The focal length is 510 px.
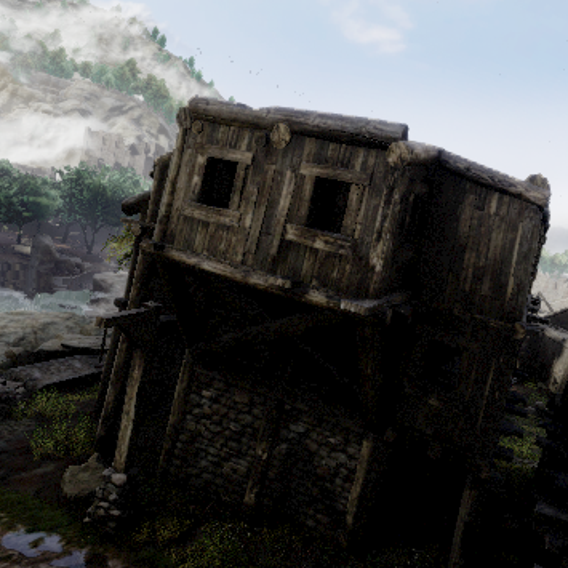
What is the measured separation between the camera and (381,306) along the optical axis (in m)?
8.39

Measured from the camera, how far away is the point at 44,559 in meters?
9.62

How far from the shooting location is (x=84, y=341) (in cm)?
2812

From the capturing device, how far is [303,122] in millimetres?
9154

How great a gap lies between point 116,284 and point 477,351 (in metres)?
51.0

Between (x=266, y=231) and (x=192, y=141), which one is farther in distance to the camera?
(x=192, y=141)

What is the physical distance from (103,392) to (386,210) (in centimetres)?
1291

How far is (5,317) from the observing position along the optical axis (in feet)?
98.6

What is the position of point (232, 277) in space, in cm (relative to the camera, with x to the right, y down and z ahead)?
(-89, -13, 977)

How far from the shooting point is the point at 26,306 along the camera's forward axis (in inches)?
1855

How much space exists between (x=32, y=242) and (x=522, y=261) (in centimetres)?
6019

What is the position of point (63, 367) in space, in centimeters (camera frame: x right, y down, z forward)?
(-949, 362, 2373)

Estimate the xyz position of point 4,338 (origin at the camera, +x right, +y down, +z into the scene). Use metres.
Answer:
(-14.37, 2.81, 28.59)

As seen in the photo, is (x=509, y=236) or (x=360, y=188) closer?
(x=360, y=188)

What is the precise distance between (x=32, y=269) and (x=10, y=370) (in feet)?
130

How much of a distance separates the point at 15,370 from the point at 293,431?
15315mm

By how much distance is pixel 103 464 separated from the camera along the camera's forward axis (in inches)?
509

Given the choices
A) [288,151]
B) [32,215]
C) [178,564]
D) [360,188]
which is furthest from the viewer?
[32,215]

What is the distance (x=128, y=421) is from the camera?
10833 mm

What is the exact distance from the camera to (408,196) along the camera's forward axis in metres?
9.03

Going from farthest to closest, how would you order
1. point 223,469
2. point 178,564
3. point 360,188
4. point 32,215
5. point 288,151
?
point 32,215 → point 223,469 → point 178,564 → point 288,151 → point 360,188

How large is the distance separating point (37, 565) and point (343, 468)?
5.86m

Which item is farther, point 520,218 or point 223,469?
point 223,469
